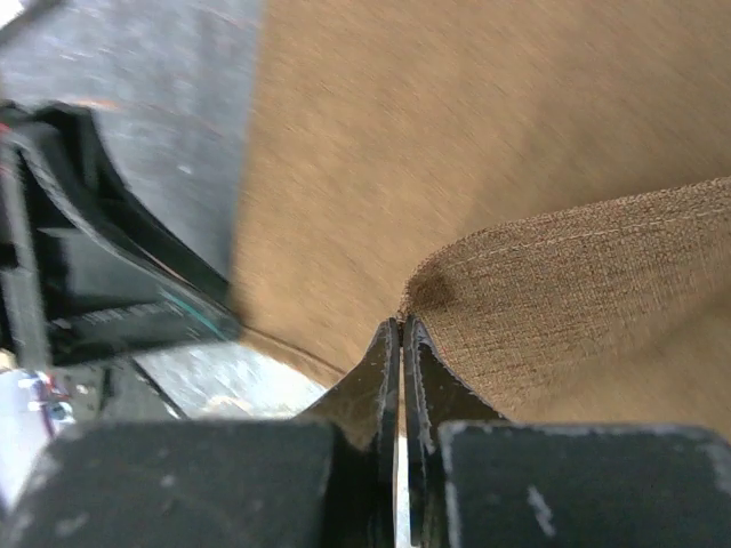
In this image, the depth of the point at <634, 361> is roughly 15.2 cm.
The nearer to the camera, of the point at <533, 34> and the point at <33, 264>, is the point at <533, 34>.
For the point at <163, 376> versus the point at <230, 26>, the deeper object is the point at <163, 376>.
In camera coordinates, the point at <446, 168> has a depth of 18.4 cm.
From the viewpoint of this photo, the point at <72, 77> is 35.3 cm away.
A straight line from the point at <634, 361> to the point at <72, 77> would be 38.5 cm long.
